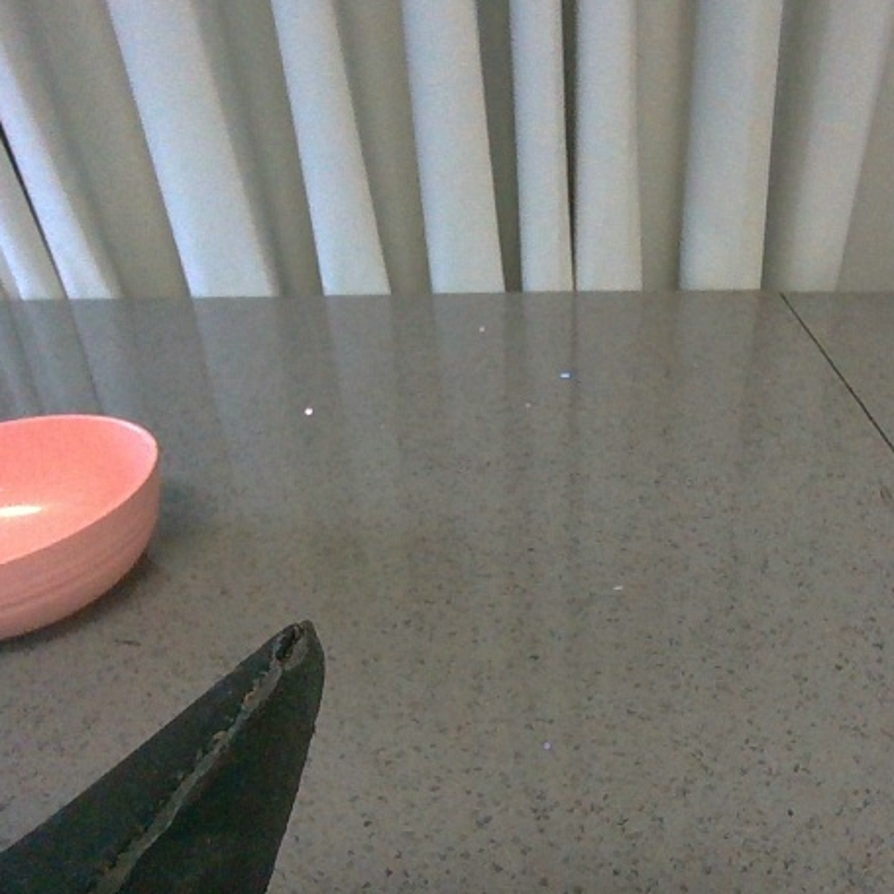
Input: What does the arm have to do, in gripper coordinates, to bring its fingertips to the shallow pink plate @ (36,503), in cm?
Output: Left 26.6 centimetres, down 14.2 centimetres, forward 24.8 centimetres.
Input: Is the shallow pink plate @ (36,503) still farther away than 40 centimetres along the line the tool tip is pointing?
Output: No.
